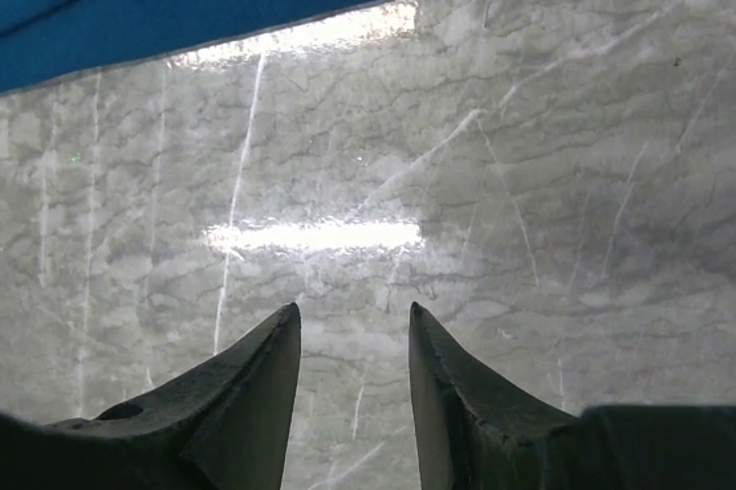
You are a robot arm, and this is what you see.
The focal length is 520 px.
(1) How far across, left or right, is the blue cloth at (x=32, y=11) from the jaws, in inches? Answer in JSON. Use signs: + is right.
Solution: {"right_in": -5.4}
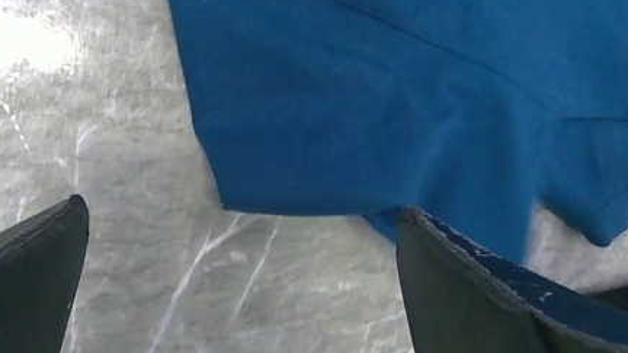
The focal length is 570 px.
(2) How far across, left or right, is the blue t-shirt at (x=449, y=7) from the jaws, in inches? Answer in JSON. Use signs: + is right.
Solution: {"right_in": 3.9}
